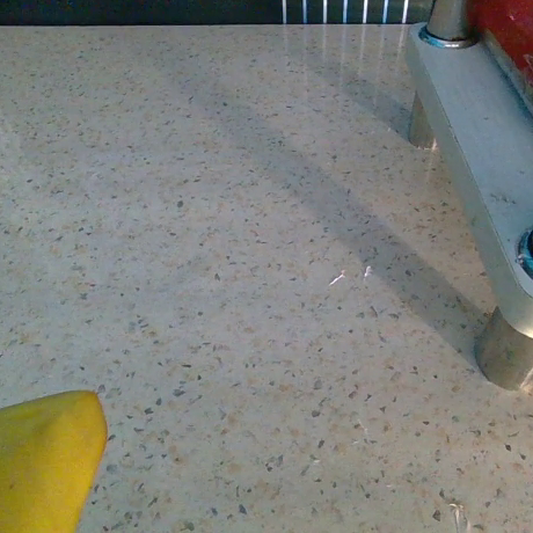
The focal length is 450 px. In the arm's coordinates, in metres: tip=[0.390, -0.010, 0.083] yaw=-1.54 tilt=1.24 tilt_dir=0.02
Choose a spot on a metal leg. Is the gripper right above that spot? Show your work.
Metal leg: at (509, 356)
Going straight down, the gripper lands at: (318, 515)
Gap right in the picture ≈ 0.068 m
Gap up in the picture ≈ 0.049 m
Picture right, in the arm's axes = (cos(yaw), sin(yaw)) = (cos(-1.54), sin(-1.54)) = (0.031, -1.000)
Picture up, in the arm's axes = (-sin(yaw), cos(yaw)) = (1.000, 0.031)
Move = gap right × picture right + gap up × picture up = 0.068 × (0.031, -1.000) + 0.049 × (1.000, 0.031) = (0.051, -0.066) m
Goal = tip + move = (0.390, -0.010) + (0.051, -0.066) = (0.441, -0.076) m
Distance to move = √(0.051² + (-0.066)²) = 0.083 m
Lined up (within 0.02 m)? 0.083 ≥ 0.02, so no
